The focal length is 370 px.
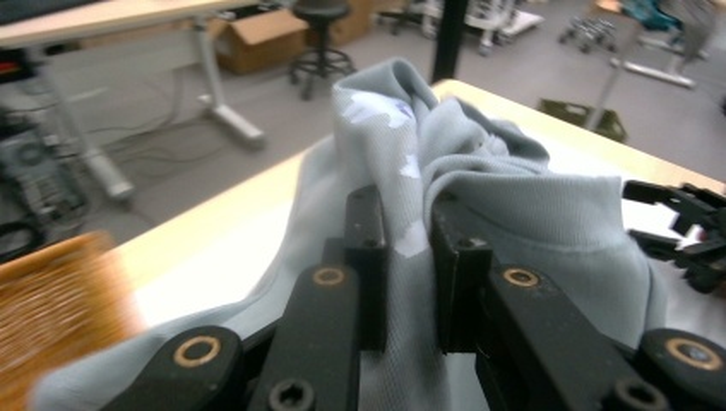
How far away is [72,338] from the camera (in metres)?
0.301

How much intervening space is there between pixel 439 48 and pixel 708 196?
120.9 cm

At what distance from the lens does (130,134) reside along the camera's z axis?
1730 millimetres

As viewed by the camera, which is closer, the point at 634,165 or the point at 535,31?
the point at 634,165

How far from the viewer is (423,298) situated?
8.5cm

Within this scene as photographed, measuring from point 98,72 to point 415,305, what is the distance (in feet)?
5.879

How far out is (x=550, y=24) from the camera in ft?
10.781

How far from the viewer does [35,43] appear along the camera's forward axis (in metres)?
0.947

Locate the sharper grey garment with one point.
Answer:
(504,196)

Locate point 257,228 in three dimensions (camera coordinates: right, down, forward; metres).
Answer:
(-0.123, 0.025, 0.431)

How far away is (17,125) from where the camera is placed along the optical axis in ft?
3.820

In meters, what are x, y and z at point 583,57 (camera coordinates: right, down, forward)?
(1.635, -1.117, 2.757)

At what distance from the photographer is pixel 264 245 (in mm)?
412

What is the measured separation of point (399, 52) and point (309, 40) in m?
0.661

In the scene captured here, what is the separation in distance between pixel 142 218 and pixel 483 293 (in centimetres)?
152.6

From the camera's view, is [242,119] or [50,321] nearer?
[50,321]

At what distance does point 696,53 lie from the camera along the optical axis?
3.715 ft

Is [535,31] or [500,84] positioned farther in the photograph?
[535,31]
